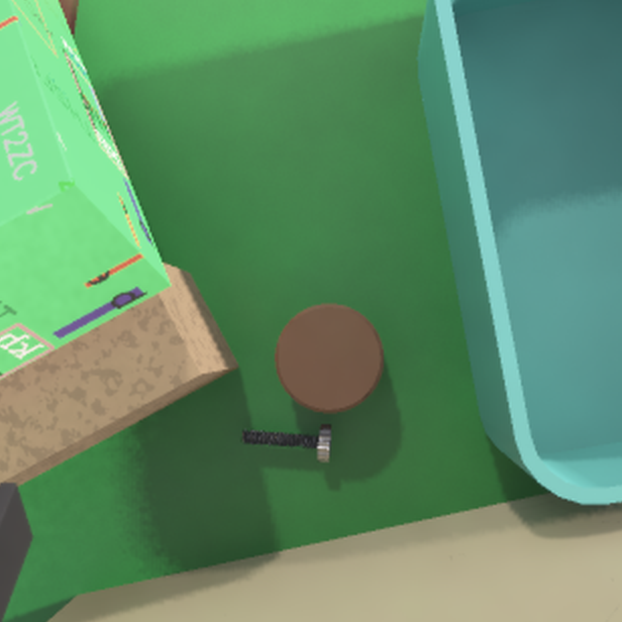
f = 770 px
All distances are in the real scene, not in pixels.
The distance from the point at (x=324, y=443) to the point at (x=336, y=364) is 27 millimetres.
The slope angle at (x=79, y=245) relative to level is 63°.
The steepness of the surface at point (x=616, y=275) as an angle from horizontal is 0°.
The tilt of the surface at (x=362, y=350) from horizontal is 0°.
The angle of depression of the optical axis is 85°.
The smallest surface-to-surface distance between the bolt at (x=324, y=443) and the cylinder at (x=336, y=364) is 5 millimetres.
